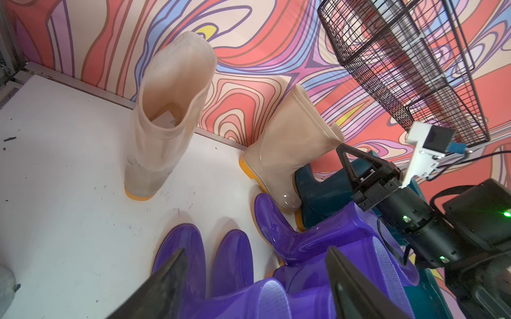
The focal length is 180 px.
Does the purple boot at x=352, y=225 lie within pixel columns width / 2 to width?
yes
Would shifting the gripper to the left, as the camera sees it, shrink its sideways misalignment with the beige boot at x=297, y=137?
no
